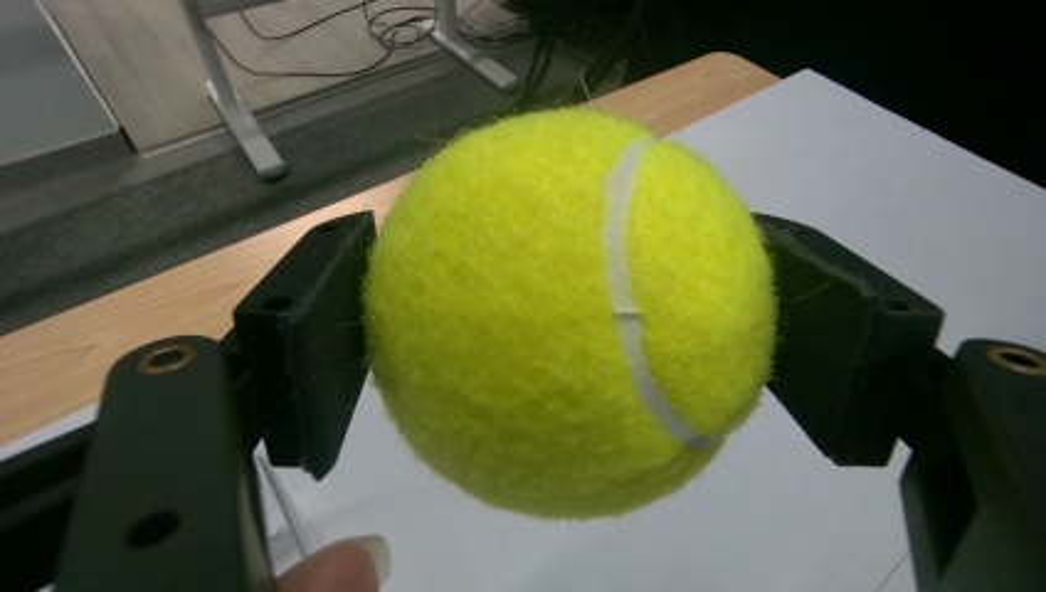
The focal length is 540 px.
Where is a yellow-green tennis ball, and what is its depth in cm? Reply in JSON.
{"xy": [571, 312], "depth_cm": 7.4}
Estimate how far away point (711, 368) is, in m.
0.08
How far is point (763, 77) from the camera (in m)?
0.58
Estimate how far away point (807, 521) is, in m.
0.26
